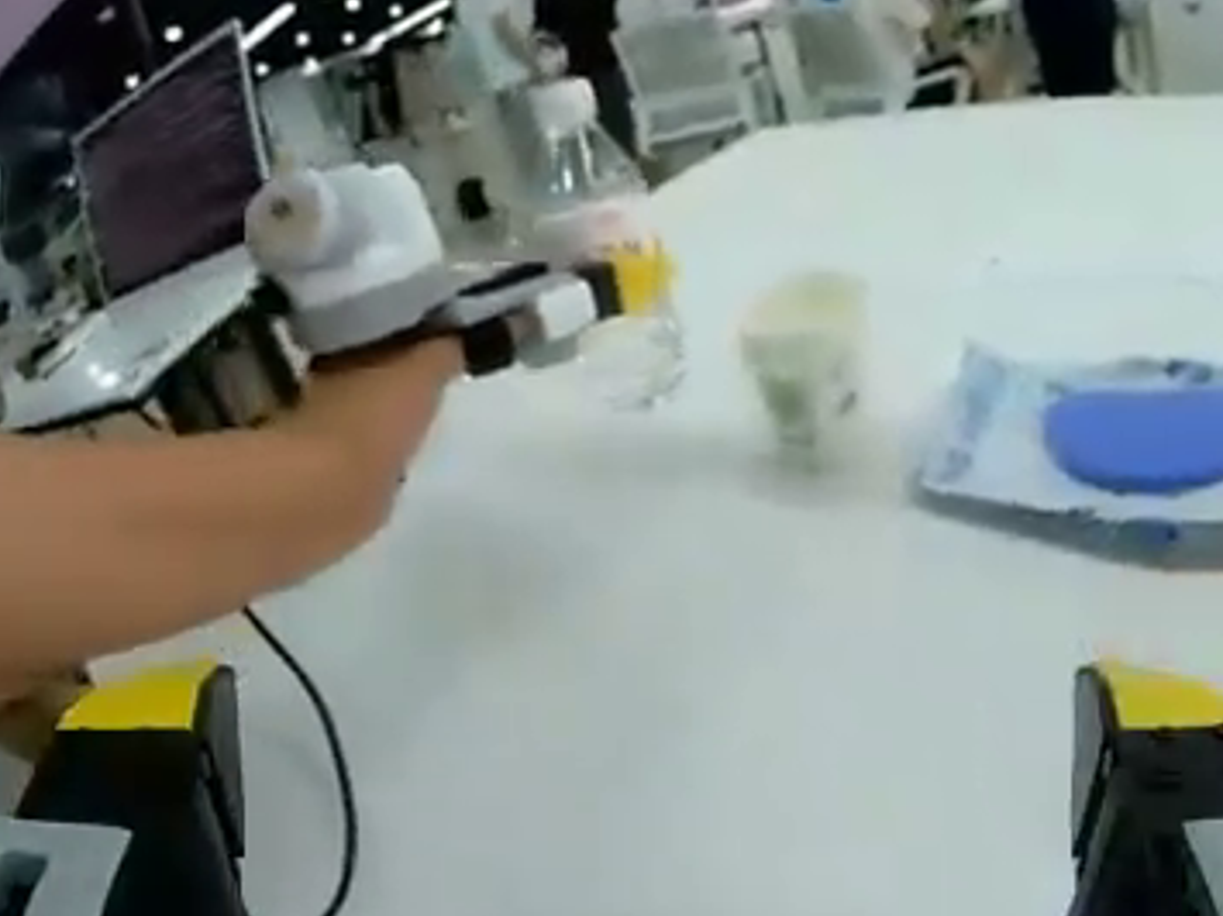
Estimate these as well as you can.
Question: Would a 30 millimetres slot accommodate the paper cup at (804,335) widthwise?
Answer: no

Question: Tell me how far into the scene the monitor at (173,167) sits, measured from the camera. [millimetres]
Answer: 643 millimetres

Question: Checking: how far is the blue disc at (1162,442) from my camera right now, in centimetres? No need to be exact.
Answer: 26 centimetres

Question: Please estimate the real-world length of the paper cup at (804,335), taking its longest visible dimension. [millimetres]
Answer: 93 millimetres

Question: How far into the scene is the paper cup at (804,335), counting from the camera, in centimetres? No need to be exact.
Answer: 32 centimetres

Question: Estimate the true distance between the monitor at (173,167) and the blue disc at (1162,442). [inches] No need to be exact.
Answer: 34 inches

